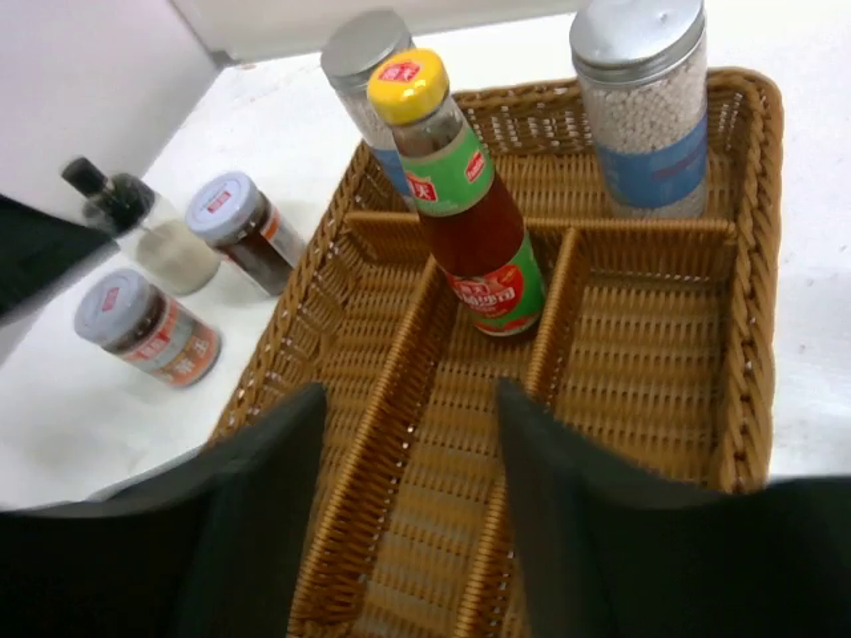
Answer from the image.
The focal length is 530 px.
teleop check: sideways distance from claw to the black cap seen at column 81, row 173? left by 10.7 in
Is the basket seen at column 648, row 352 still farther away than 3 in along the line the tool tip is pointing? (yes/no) yes
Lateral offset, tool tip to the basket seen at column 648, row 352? right by 5.3 in
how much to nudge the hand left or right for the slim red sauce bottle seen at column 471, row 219 right by 1.0 in
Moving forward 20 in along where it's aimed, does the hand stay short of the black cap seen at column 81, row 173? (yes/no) no
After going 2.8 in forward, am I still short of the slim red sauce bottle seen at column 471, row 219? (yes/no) yes
